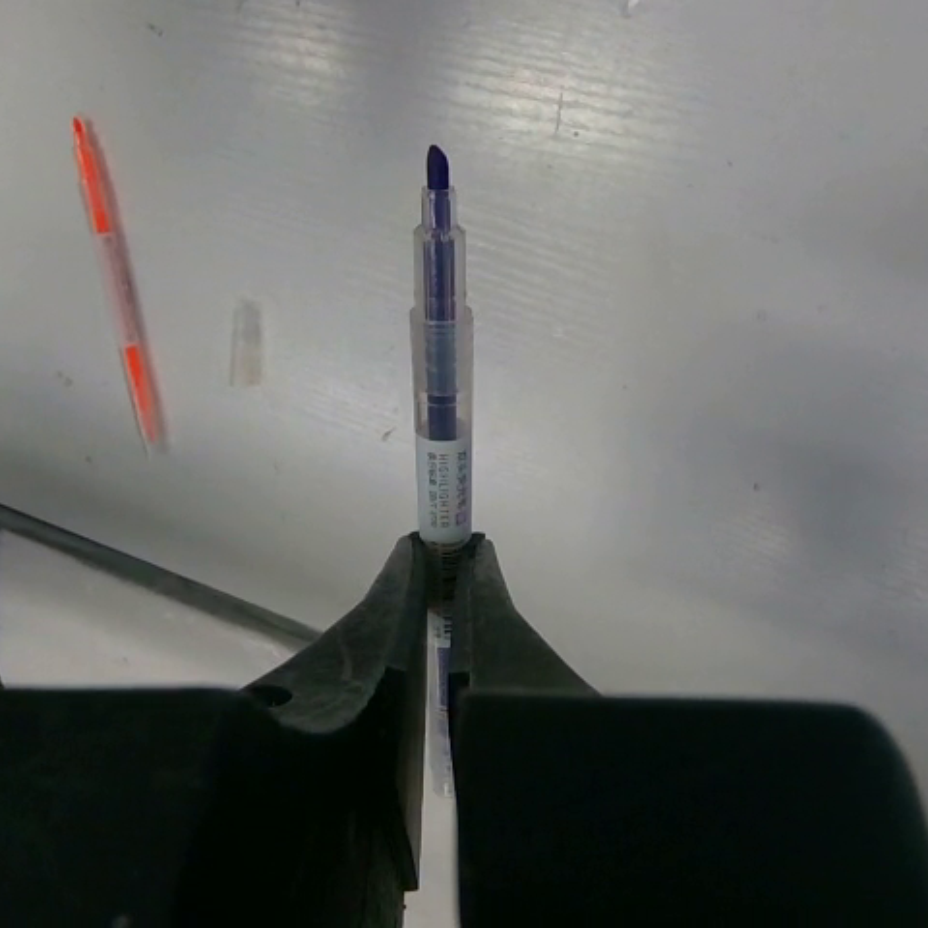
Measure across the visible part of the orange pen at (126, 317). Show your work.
Actual span ≈ 14.3 cm
Opposite edges: (79, 116), (158, 449)
Apparent span = √((158 - 79)² + (449 - 116)²) = 342 px
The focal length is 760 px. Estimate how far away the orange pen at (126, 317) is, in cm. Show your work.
Depth = focal length × actual span / apparent span = 760 × 14.3 / 342 = 31.8 cm
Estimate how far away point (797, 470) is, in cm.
27.3
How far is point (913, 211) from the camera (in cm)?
23.6
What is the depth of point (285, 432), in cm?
32.9
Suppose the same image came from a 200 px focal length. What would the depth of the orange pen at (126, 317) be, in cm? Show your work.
Depth = focal length × actual span / apparent span = 200 × 14.3 / 342 = 8.4 cm
